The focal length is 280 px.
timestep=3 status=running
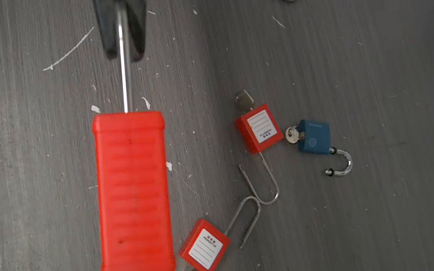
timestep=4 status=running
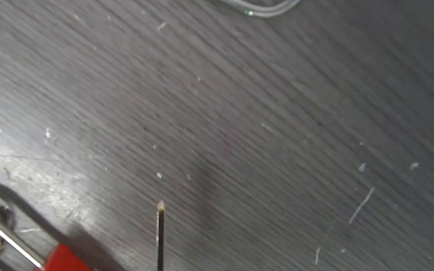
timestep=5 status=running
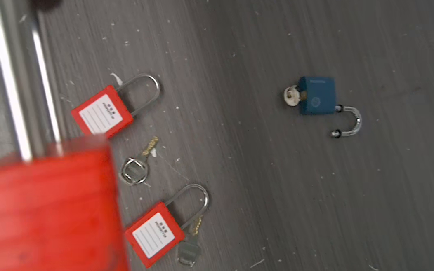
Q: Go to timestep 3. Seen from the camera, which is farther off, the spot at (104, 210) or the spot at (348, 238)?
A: The spot at (348, 238)
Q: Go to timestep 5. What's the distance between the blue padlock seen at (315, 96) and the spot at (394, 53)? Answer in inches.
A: 5.2 in
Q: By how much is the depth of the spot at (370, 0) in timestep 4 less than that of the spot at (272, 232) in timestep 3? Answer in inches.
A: 9.2 in
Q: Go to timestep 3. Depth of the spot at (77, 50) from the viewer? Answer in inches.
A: 12.3 in
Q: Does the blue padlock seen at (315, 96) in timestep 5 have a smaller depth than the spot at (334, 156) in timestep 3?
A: Yes
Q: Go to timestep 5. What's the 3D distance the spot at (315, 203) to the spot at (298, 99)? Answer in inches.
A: 4.2 in
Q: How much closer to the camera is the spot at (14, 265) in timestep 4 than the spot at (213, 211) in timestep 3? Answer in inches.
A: 8.9 in
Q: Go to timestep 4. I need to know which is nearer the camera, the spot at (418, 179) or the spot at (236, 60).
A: The spot at (236, 60)
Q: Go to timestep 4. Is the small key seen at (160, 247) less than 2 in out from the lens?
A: No
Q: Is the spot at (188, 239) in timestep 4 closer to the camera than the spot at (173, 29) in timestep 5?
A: Yes
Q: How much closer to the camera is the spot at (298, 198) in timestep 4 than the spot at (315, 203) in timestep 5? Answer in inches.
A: 8.1 in
